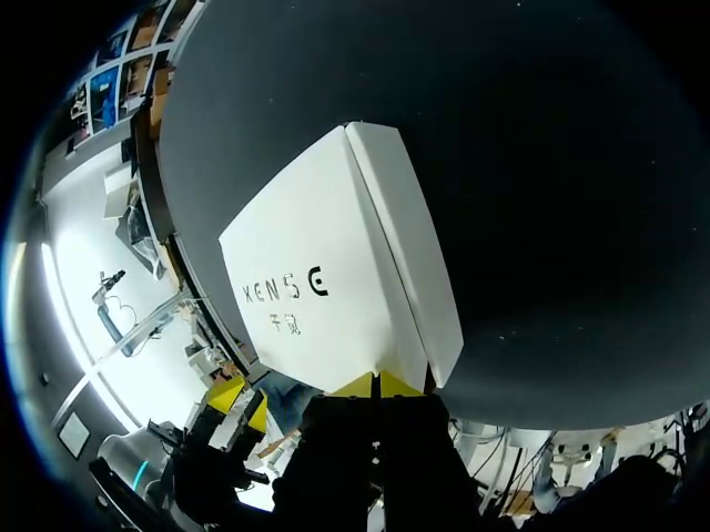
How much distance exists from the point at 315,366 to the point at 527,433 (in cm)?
112.5

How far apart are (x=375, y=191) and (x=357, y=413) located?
3.17 inches

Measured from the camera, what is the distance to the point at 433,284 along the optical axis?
10.7 cm

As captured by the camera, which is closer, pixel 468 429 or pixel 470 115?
pixel 470 115

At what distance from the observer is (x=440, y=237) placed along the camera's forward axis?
121 millimetres

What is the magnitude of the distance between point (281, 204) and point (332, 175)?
0.042 m

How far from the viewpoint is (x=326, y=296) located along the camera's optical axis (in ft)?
0.365

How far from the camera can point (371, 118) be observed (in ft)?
0.345

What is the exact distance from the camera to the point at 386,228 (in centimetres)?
8.9

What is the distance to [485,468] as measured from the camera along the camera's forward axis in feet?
3.345

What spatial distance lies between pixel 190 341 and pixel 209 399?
3014 mm

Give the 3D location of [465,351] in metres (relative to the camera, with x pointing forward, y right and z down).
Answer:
(0.151, 0.066, 0.048)

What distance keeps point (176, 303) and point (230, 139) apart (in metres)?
1.378

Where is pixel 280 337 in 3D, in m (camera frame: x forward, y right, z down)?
(0.164, -0.069, 0.041)

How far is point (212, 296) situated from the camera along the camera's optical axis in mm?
538

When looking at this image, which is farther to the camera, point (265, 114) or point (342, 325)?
point (265, 114)

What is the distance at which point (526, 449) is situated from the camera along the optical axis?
32.42 inches

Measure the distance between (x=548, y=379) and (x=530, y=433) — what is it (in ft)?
3.380

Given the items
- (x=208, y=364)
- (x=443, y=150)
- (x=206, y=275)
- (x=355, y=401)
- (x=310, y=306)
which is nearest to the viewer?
(x=355, y=401)

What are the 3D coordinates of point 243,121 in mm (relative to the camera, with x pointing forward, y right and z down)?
(157, -122, -155)

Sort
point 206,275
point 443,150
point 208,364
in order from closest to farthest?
point 443,150, point 206,275, point 208,364

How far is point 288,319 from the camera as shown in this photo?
0.145 m

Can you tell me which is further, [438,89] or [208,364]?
[208,364]
